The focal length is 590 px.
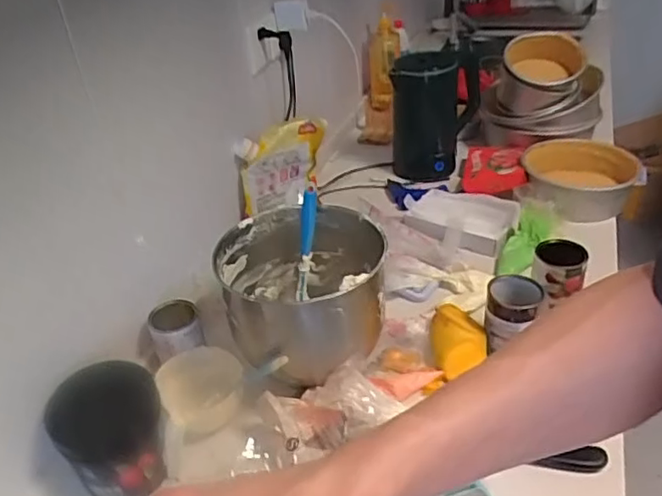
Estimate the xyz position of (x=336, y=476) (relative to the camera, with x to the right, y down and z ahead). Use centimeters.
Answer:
(0.2, 10.8, 28.2)

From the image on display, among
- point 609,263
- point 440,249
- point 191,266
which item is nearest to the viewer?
point 191,266

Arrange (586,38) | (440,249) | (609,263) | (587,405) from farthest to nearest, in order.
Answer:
1. (586,38)
2. (609,263)
3. (440,249)
4. (587,405)

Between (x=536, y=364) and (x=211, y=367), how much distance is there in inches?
23.53

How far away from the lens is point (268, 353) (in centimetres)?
75.1

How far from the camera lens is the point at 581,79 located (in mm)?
1327

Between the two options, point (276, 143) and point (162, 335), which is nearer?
point (162, 335)

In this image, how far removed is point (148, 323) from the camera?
2.749ft

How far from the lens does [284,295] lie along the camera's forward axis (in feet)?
3.07

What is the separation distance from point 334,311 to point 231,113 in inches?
22.69

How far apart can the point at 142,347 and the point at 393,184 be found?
0.69m

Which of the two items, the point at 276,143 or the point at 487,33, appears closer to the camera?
the point at 276,143

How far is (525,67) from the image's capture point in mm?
1429

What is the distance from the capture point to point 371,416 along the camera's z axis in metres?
0.73

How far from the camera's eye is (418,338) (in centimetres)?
85.4

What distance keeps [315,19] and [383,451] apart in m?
0.94

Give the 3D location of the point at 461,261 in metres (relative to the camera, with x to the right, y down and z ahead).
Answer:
(0.225, 0.024, 1.040)

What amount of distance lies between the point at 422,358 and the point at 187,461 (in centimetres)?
34.9

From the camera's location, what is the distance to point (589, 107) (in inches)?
53.07

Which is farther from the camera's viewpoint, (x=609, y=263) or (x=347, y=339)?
(x=609, y=263)

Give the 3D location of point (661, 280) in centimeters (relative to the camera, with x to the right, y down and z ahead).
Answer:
(17.9, 1.8, 33.2)

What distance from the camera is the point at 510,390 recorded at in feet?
1.03

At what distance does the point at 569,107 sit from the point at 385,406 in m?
0.91
